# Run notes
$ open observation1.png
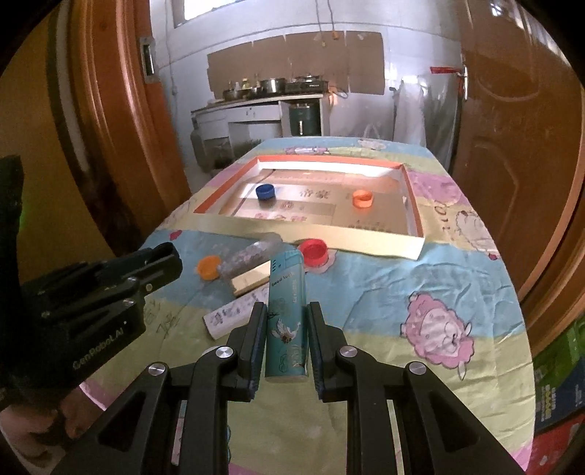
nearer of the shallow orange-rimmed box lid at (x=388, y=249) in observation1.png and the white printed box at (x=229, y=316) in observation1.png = The white printed box
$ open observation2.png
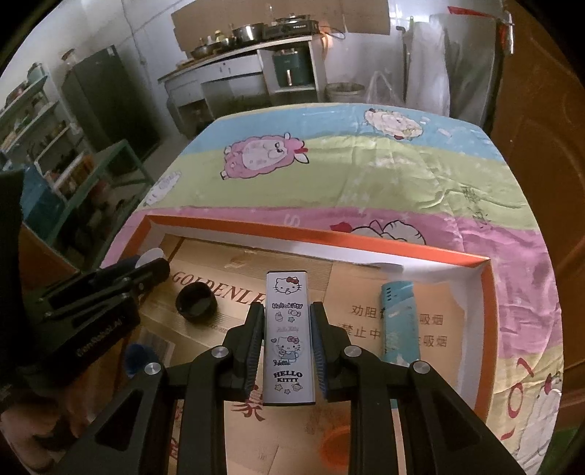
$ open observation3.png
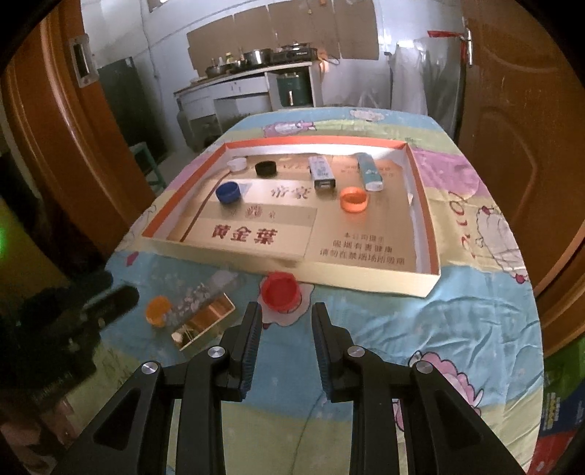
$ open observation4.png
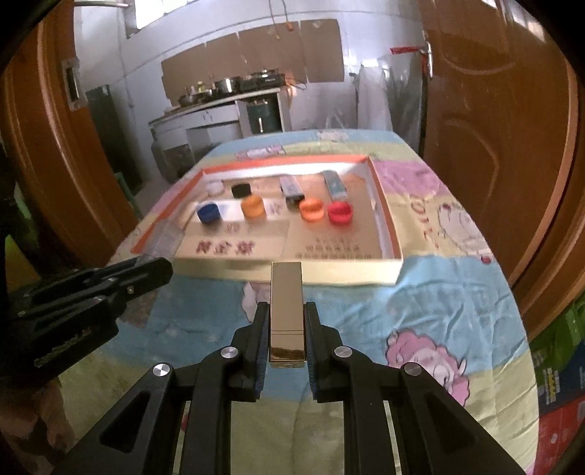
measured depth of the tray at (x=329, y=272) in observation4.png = 18.7 cm
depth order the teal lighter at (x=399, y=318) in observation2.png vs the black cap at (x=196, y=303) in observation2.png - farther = The black cap
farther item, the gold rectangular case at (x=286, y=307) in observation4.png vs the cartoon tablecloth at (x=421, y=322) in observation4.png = The cartoon tablecloth
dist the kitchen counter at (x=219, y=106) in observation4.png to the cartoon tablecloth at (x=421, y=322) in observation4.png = 181.8 cm
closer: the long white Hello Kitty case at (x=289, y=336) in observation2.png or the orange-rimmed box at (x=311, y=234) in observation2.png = The long white Hello Kitty case
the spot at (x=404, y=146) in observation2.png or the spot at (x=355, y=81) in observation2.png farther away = The spot at (x=355, y=81) in observation2.png
